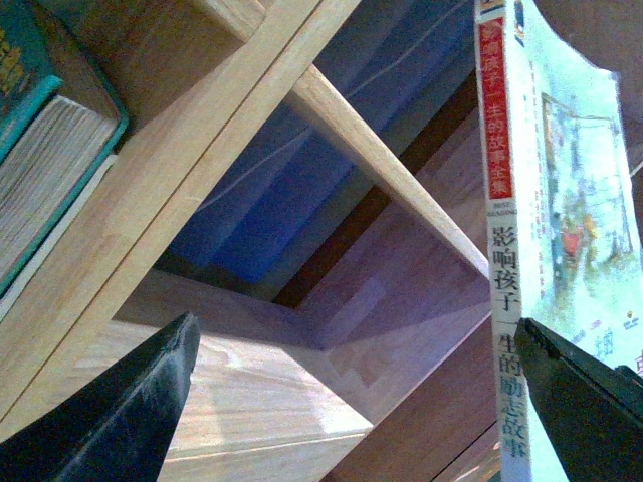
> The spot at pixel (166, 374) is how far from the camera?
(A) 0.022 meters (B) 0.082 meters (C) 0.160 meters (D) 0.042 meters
(B)
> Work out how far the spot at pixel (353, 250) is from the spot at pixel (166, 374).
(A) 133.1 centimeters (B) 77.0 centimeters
(B)
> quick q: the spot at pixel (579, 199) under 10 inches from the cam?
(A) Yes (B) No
(A)
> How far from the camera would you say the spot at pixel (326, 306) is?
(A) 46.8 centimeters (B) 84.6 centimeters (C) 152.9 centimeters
(B)
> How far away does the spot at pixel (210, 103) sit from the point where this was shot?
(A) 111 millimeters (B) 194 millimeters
(B)
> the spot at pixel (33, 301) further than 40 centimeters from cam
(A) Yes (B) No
(B)
